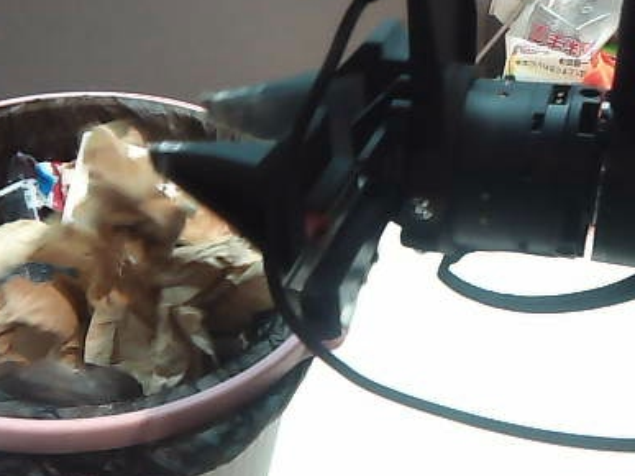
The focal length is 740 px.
**From the camera, how far is the bin @ x=43, y=430 in cm?**
28.2 cm.

**Which is the far one, pixel x=173, y=59 or pixel x=269, y=127?**
Pixel x=173, y=59.

**I'd like the distance from the camera to pixel x=625, y=68. I need it in cm.**
21.1 cm.

**which one is more distant pixel x=397, y=258 or pixel x=253, y=125**
Pixel x=397, y=258.

**What's the distance from my viewpoint to pixel x=596, y=366 in cm?**
68.5 cm.

